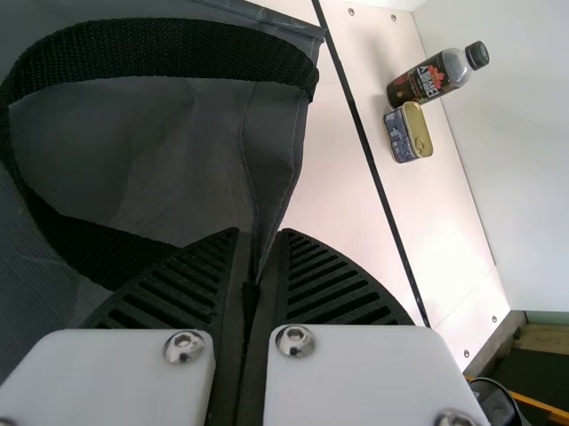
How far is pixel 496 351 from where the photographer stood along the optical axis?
1.89 metres

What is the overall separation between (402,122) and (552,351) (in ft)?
6.60

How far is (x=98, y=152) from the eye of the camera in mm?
247

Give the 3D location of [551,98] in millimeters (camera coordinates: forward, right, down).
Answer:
(627, 488, -199)

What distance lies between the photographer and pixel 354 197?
1.764 feet

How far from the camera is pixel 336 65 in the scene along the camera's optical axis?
0.57 metres

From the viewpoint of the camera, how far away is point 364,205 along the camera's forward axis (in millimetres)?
549

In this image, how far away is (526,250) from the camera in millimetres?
724

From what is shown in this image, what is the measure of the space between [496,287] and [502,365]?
150.4 centimetres

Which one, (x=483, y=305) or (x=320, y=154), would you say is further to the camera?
(x=483, y=305)

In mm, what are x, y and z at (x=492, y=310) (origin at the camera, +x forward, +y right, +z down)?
(729, 442, 218)

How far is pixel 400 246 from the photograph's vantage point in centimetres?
58.4

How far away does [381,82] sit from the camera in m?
0.64

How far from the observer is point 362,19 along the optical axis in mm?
643

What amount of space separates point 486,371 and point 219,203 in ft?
6.83

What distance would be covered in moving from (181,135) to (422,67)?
45.6 cm

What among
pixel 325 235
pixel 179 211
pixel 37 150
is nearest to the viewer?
pixel 37 150

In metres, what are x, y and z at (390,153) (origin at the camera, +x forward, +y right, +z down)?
(0.614, 0.188, -0.095)

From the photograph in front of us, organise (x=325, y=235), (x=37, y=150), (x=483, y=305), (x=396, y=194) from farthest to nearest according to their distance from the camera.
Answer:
(x=483, y=305) → (x=396, y=194) → (x=325, y=235) → (x=37, y=150)

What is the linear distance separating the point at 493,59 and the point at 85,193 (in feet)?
2.49

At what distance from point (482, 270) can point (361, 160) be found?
0.40 meters

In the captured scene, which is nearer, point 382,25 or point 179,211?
point 179,211

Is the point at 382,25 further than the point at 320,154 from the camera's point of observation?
Yes
